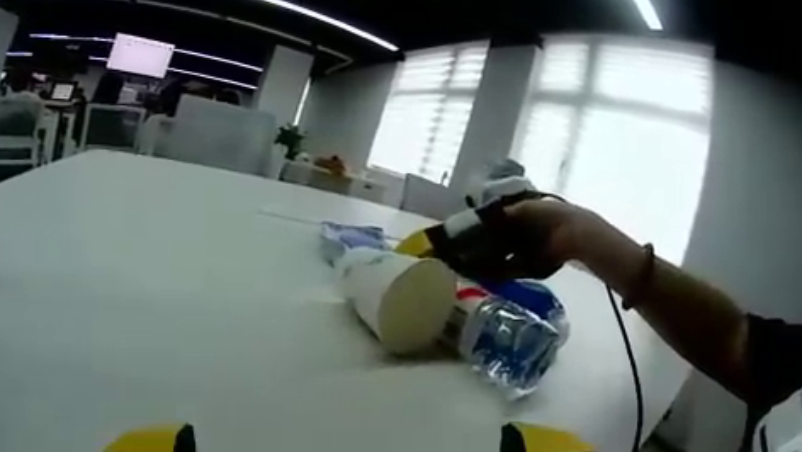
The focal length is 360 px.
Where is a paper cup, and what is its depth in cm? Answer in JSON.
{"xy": [400, 293], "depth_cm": 25.2}
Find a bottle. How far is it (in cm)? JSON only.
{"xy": [512, 344], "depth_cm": 24.2}
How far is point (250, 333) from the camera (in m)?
0.235
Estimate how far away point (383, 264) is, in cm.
27.0
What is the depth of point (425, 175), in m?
3.790
